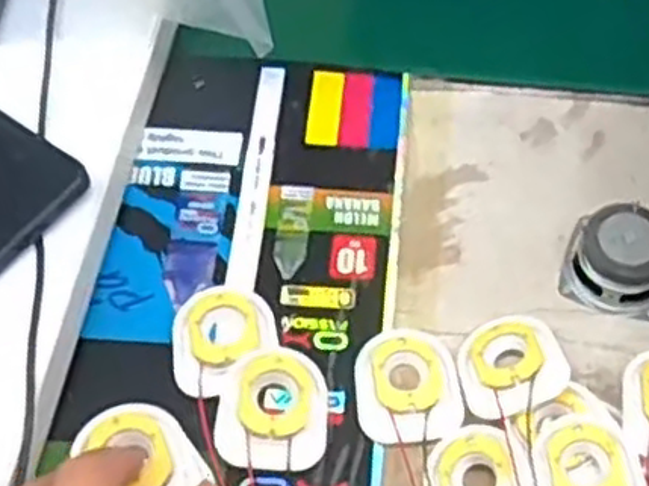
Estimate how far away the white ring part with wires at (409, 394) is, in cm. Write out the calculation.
Edge pixels: (407, 329), (407, 444)
Actual size ≈ 5.5 cm
Size in the image = 444 - 329 = 115 px
Focal length ≈ 920 px
Distance from the camera = focal length × actual size / size in the image = 920 × 5.5 / 115 = 44.0 cm
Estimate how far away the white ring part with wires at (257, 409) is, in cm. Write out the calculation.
Edge pixels: (278, 346), (278, 471)
Actual size ≈ 5.7 cm
Size in the image = 471 - 346 = 125 px
Distance from the camera = focal length × actual size / size in the image = 920 × 5.7 / 125 = 42.0 cm
